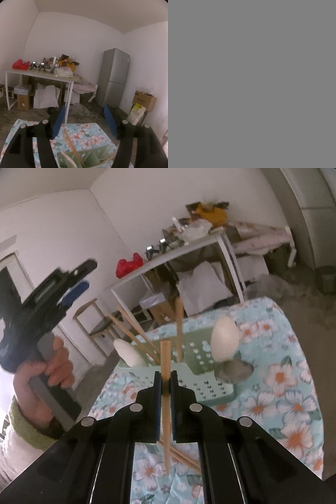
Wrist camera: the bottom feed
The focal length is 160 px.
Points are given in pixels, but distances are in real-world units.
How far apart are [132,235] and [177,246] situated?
1.400m

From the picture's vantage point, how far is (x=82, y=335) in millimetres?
1642

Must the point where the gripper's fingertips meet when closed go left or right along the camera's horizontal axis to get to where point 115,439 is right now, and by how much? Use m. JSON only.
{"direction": "left", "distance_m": 0.024}

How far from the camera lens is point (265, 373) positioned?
24.3cm

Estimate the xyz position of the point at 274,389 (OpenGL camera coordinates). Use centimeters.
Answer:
(17.7, -8.8, -20.9)

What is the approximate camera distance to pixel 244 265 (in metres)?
1.449

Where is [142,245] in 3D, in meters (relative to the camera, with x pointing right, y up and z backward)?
(-0.382, 1.390, -2.141)

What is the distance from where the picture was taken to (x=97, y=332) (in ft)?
4.927

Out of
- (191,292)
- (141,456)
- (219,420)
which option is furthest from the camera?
(191,292)

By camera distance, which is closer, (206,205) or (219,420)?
(219,420)

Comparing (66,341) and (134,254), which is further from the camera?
(66,341)

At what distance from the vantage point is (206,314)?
1.549 ft

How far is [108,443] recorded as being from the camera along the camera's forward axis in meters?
0.052

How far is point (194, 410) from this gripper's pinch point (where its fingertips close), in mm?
54

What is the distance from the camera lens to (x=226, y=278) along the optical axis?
1.479m

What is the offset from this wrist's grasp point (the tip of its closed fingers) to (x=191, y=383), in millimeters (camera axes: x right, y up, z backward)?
(33, -31, -94)

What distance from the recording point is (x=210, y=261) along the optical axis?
4.999ft

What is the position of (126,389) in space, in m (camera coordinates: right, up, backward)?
(-0.111, -0.143, -0.402)

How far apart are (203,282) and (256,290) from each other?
53.5 cm

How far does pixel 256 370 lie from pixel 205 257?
1.784m

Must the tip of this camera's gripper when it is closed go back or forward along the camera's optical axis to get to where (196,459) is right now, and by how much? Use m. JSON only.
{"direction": "forward", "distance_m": 0.059}

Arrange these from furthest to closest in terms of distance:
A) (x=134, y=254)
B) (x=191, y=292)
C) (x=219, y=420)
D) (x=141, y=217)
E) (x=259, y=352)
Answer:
1. (x=141, y=217)
2. (x=191, y=292)
3. (x=134, y=254)
4. (x=259, y=352)
5. (x=219, y=420)

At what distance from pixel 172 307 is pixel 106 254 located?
140.6cm

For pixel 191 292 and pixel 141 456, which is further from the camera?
pixel 191 292

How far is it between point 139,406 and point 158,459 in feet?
0.712

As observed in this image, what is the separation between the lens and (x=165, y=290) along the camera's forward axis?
150.2 cm

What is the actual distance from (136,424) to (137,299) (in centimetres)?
241.4
